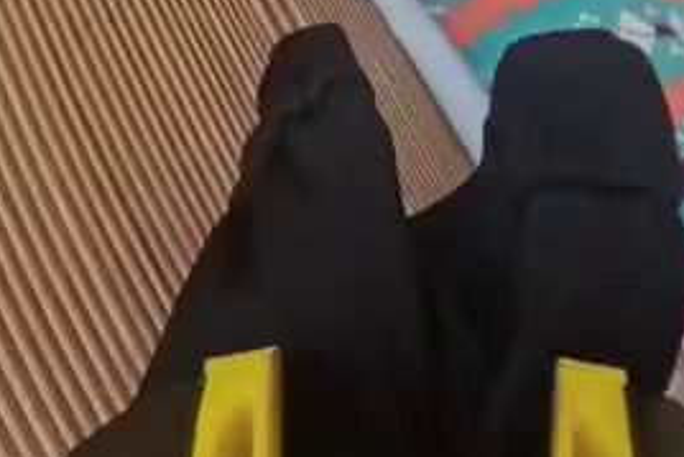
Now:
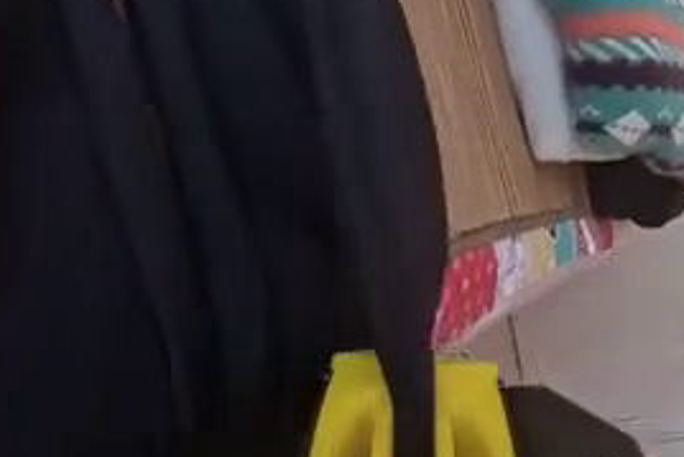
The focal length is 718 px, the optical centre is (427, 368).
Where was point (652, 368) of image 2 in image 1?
out of view
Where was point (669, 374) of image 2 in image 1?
out of view
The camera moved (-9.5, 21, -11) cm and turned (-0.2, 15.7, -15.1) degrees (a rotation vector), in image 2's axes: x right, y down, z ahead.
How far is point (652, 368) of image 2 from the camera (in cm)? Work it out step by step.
In image 1: out of view, so can't triangulate
Estimated depth ~ 248.9 cm
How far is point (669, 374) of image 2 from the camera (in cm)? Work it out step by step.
In image 1: out of view, so can't triangulate
Estimated depth ~ 247.7 cm
